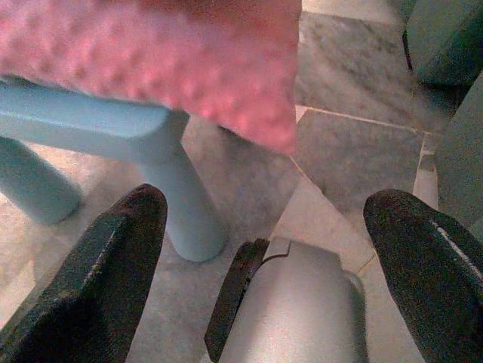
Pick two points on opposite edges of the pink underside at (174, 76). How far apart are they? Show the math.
True size ≈ 19.1 cm
Edges: (23, 76), (294, 76)
Size in pixels = 294 − 23 = 271 px
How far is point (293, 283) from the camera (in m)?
0.153
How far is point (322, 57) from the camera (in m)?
0.728
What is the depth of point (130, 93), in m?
0.205
